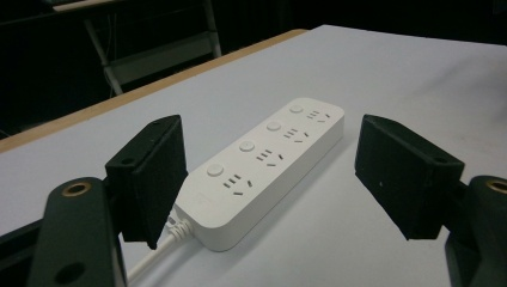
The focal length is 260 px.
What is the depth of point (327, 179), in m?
0.257
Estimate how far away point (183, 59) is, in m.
1.931
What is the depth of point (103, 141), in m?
0.366
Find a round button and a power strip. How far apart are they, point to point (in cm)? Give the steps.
Round button: at (215, 169), depth: about 24.5 cm
Power strip: at (234, 188), depth: about 22.4 cm
Difference across the image: about 2.4 cm
Depth difference = 24.5 - 22.4 = 2.1 cm
Distance = sqrt(difference across the image^2 + depth difference^2) = sqrt(2.4^2 + 2.1^2) = 3.2 cm
